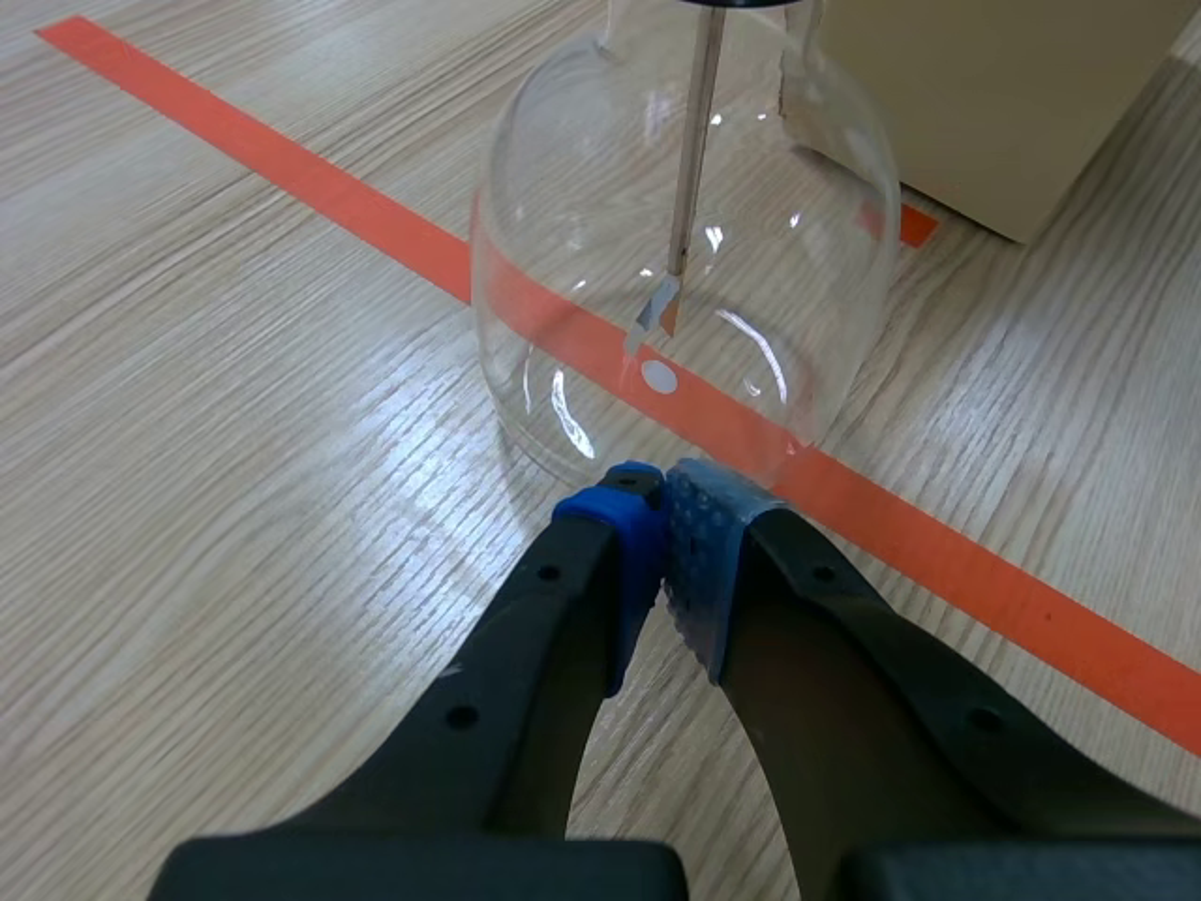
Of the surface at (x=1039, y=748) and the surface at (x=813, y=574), the surface at (x=813, y=574) is lower.
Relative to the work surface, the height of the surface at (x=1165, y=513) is 0.0 inches.
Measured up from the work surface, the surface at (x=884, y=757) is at 3.2 inches.
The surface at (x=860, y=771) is 2.9 inches above the work surface.
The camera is 6.5 inches above the work surface.
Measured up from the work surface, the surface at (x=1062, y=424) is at 0.0 inches.
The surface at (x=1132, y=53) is 2.6 inches above the work surface.
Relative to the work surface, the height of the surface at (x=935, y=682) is 3.4 inches.
